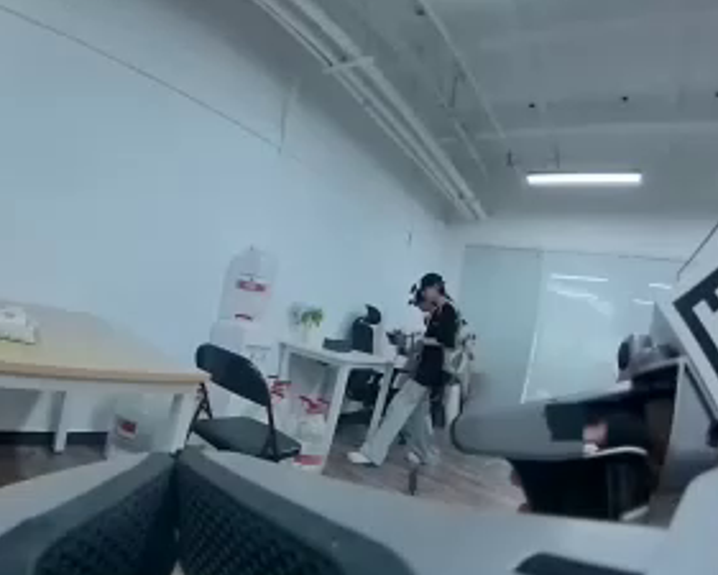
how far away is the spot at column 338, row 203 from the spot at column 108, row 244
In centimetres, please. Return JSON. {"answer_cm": 216.0}
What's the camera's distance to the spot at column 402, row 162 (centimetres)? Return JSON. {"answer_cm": 455.7}
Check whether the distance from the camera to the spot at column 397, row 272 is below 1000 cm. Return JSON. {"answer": true}
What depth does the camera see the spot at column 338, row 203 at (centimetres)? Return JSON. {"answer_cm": 344.4}
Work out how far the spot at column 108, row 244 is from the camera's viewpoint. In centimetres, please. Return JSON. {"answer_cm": 163.7}
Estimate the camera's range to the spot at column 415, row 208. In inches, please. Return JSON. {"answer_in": 193.7}
